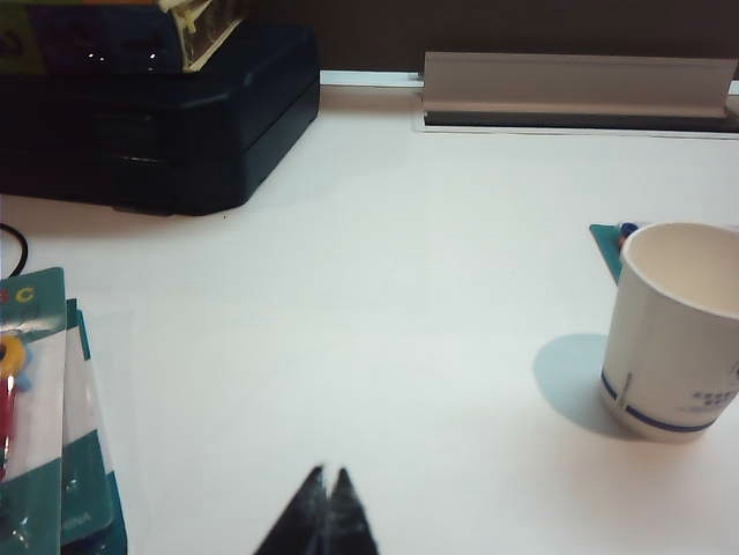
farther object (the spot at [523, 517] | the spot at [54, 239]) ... The spot at [54, 239]
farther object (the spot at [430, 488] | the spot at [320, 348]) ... The spot at [320, 348]
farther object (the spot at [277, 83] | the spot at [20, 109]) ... The spot at [277, 83]
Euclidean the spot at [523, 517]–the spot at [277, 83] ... 394 mm
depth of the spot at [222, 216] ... 419 mm
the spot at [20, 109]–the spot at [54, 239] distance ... 101 mm
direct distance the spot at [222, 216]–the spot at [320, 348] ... 175 mm
